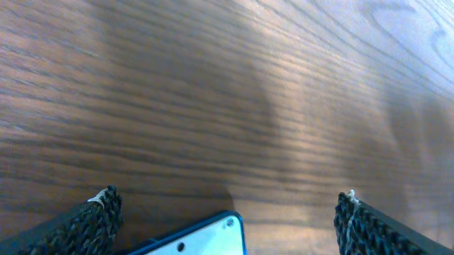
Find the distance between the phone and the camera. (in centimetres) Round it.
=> Looks like 11 cm.
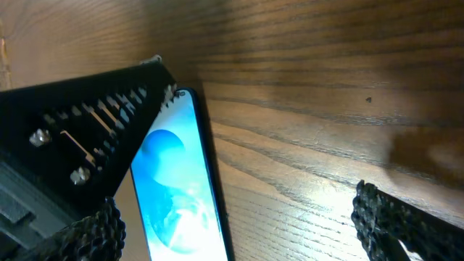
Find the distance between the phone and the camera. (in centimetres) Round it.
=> Looks like 20 cm.
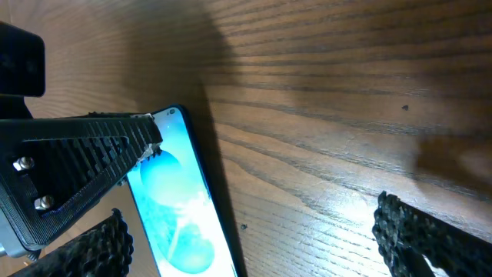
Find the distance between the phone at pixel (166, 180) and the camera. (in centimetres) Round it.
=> Looks like 19 cm.
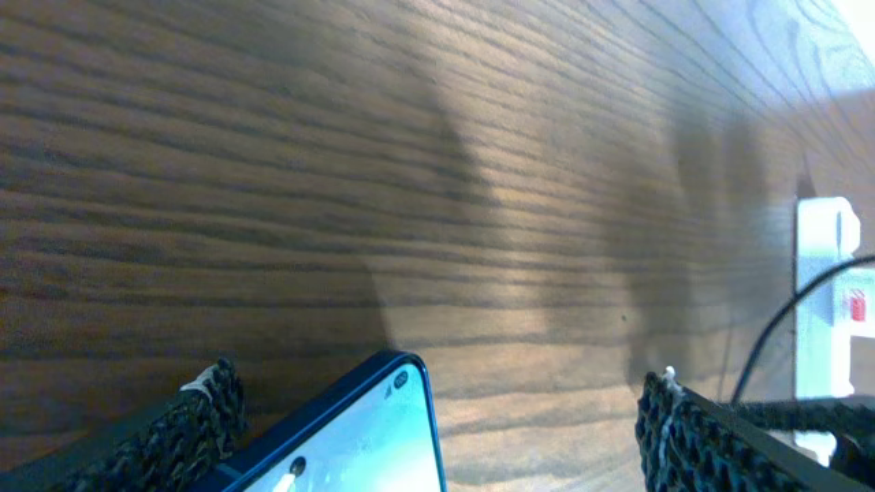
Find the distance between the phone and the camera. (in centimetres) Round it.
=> Looks like 10 cm.
